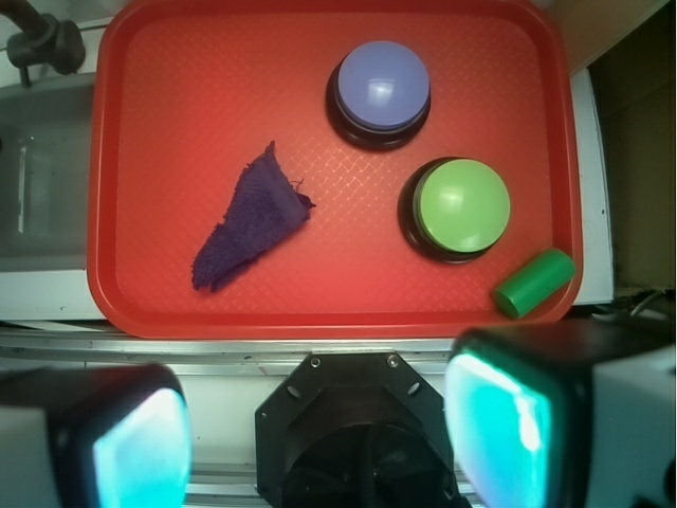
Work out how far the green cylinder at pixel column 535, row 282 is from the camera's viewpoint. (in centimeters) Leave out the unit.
27.5
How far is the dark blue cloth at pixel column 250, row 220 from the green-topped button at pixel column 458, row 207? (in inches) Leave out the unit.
6.4
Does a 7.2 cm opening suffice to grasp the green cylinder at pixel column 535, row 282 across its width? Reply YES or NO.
YES
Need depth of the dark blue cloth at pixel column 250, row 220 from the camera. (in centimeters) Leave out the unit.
28.5
